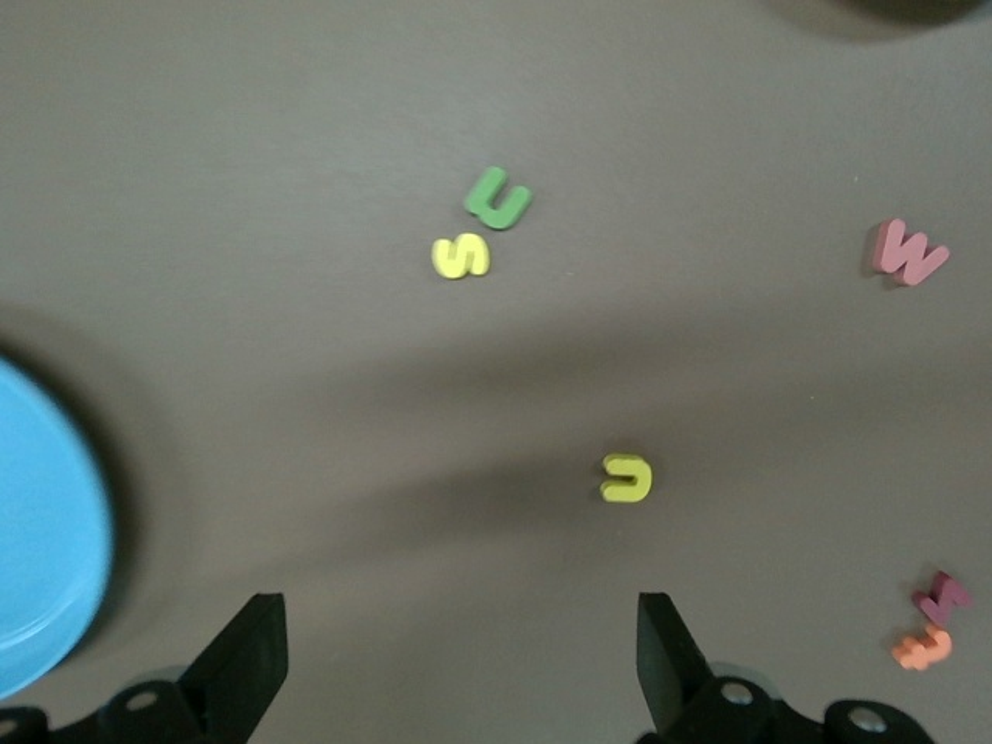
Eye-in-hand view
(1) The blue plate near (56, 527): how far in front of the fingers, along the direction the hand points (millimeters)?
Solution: Roughly 128 millimeters.
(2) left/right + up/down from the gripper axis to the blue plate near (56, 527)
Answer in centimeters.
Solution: 21.0 centimeters to the left / 2.3 centimeters down.
